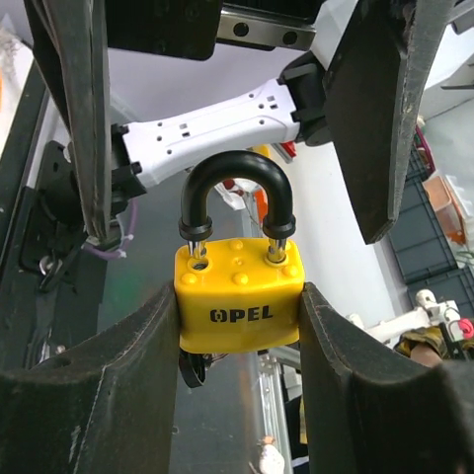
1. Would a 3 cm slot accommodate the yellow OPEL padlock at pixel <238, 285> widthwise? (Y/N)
N.
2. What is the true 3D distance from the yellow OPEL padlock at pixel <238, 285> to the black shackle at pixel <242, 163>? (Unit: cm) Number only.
4.1
